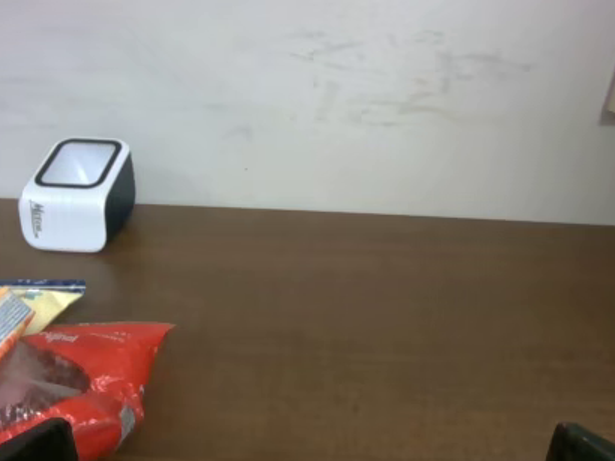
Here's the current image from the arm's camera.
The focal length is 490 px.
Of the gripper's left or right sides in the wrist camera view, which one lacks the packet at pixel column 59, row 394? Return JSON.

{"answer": "right"}

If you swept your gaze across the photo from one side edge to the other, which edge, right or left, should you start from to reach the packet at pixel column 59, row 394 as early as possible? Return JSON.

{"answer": "left"}

